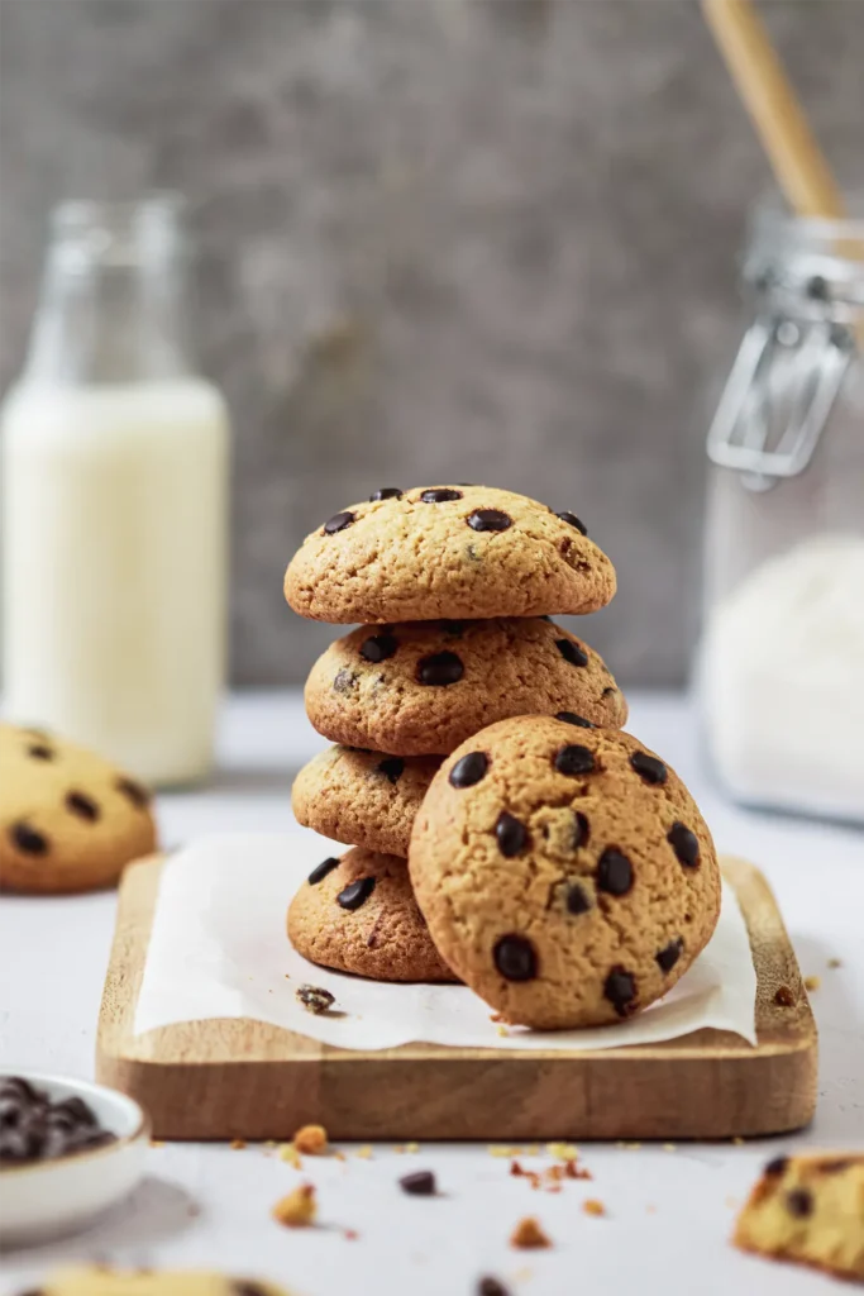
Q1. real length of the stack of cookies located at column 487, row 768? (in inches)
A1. around 4.3in

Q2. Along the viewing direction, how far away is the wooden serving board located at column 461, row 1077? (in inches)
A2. 19.3in from the camera.

